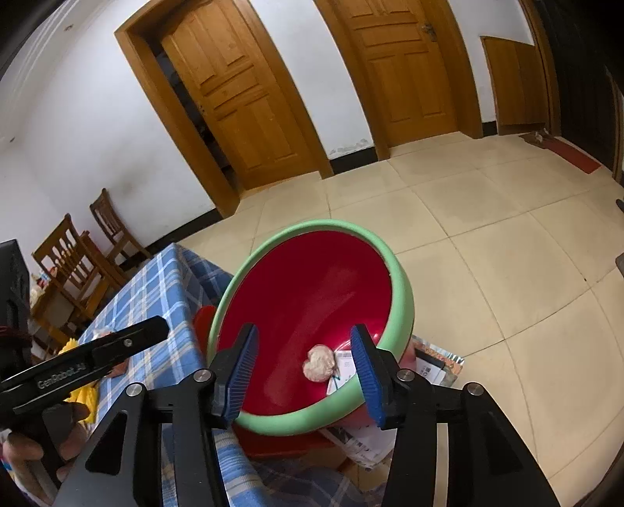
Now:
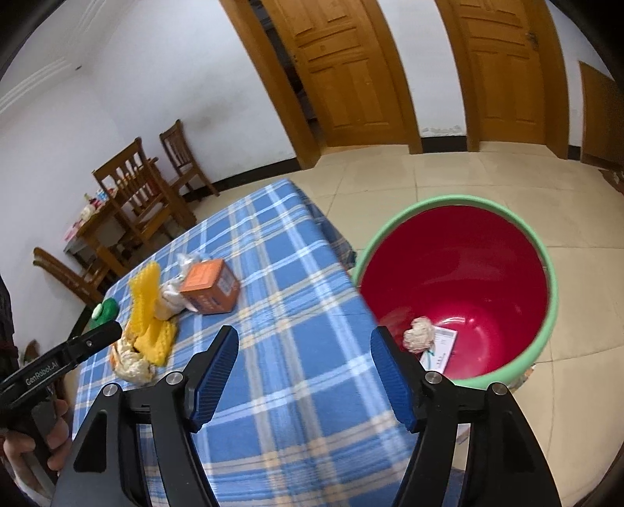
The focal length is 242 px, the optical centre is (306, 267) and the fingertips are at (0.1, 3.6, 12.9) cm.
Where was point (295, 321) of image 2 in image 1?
[155, 375]
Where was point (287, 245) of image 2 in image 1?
[159, 310]
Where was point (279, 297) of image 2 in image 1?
[149, 356]
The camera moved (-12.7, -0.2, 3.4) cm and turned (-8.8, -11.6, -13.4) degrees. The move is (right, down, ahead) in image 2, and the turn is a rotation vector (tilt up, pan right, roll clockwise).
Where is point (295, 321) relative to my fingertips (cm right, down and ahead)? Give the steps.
Match in image 1: (155, 375)
Lens distortion: too large to triangulate
Depth ≈ 21.5 cm
Right of the camera = (x - centre x) × depth / focal length = (295 - 306) × 21.5 / 242 = -1.0 cm
Down from the camera = (y - centre y) × depth / focal length = (321 - 267) × 21.5 / 242 = 4.8 cm
From the fingertips = (right, down, depth) - fingertips = (-1.0, 4.8, 21.5) - (0.1, 3.6, 12.9) = (-1.1, 1.2, 8.6) cm
If I closed now, would that point be between the fingertips? no
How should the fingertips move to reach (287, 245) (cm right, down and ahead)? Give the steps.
Match in image 1: (159, 310)
Lens distortion: too large to triangulate
Depth ≈ 30.1 cm
Right of the camera = (x - centre x) × depth / focal length = (287 - 306) × 30.1 / 242 = -2.4 cm
Down from the camera = (y - centre y) × depth / focal length = (245 - 267) × 30.1 / 242 = -2.7 cm
From the fingertips = (right, down, depth) - fingertips = (-2.4, -2.7, 30.1) - (0.1, 3.6, 12.9) = (-2.5, -6.3, 17.2) cm
If I closed now, would that point be between the fingertips? no
